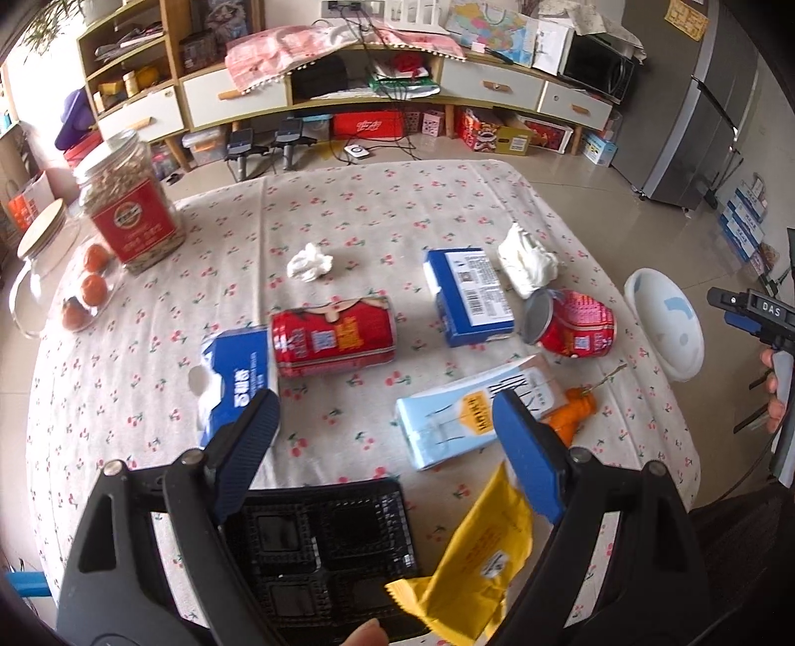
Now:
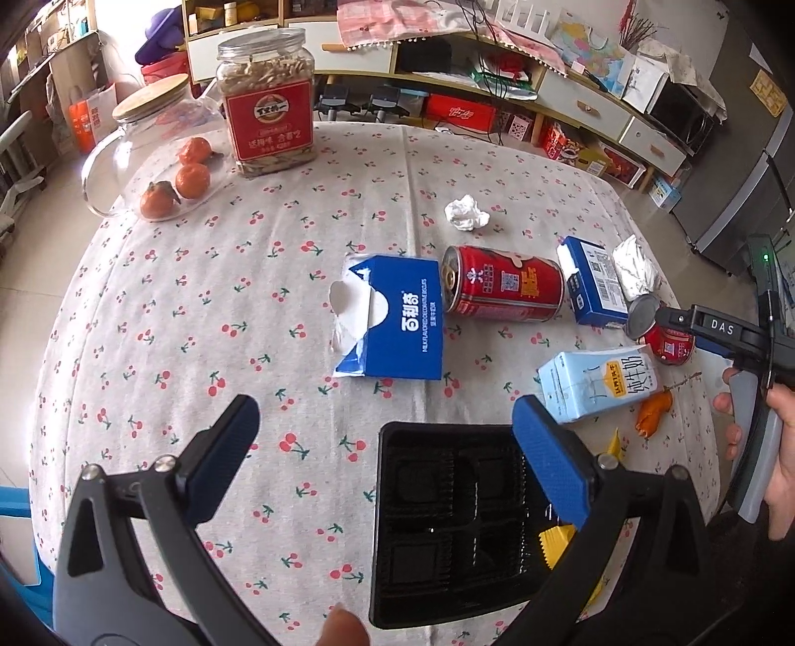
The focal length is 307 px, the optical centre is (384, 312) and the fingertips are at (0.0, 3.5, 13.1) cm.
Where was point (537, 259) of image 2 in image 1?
[362, 302]
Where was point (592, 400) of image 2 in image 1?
[440, 446]
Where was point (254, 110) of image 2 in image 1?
[114, 221]
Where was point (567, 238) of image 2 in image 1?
[429, 253]
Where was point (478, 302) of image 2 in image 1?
[298, 367]
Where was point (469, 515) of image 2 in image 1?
[331, 562]
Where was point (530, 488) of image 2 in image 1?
[396, 532]
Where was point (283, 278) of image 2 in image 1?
[161, 369]
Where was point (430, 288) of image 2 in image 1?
[259, 361]
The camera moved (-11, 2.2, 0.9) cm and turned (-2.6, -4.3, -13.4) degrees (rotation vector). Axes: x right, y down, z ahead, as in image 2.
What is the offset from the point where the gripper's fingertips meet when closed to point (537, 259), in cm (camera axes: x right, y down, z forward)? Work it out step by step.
Match in image 1: (362, 302)
Lens distortion: too large to triangulate
Depth by eye ≈ 20.6 cm
Right of the camera ≈ 11.4 cm
Down from the camera ≈ -4.0 cm
Offset = (right, down, depth) − fingertips = (11.4, -4.0, 20.6) − (0.0, 3.5, 13.1) = (11.4, -7.5, 7.5) cm
Between the fingers? no
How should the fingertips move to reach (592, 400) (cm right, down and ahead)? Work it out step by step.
Match in image 1: (440, 446)
Lens distortion: too large to triangulate
Depth by eye ≈ 16.4 cm
Right of the camera ≈ 13.9 cm
Down from the camera ≈ 5.9 cm
Offset = (right, down, depth) − fingertips = (13.9, 5.9, 16.4) − (0.0, 3.5, 13.1) = (13.9, 2.4, 3.3) cm
Between the fingers? no
